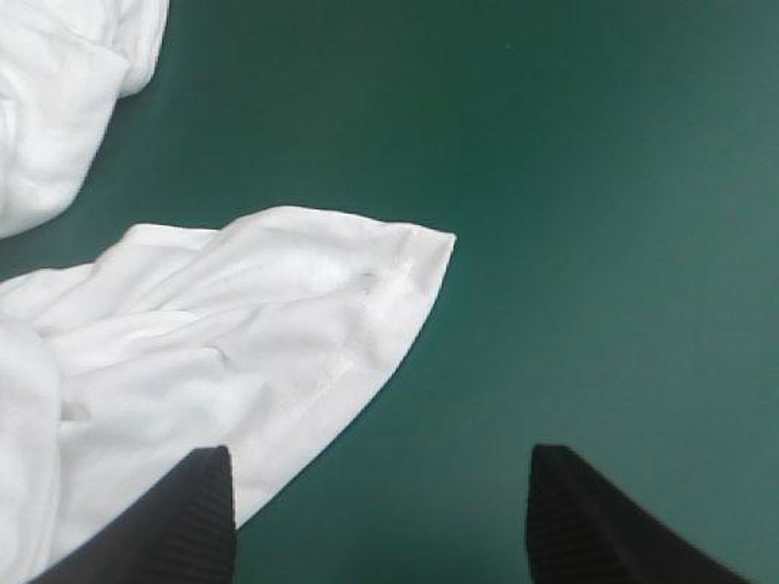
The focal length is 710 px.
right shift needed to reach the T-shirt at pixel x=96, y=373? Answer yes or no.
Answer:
no
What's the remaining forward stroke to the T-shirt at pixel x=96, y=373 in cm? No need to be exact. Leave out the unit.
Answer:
13
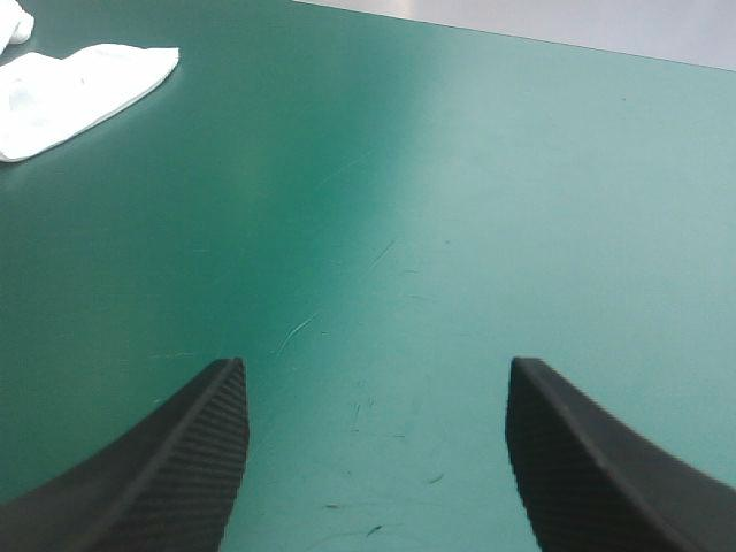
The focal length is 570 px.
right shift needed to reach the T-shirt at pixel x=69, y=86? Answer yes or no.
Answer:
no
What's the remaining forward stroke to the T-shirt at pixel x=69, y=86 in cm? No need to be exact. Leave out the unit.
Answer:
37
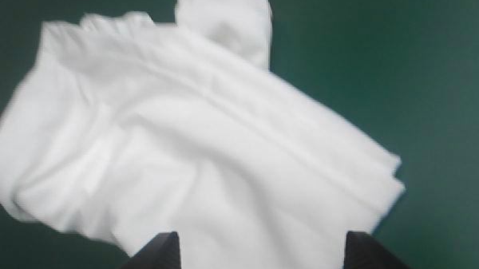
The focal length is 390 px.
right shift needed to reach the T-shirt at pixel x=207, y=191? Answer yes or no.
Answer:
no
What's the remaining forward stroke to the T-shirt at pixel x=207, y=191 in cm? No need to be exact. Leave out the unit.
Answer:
14
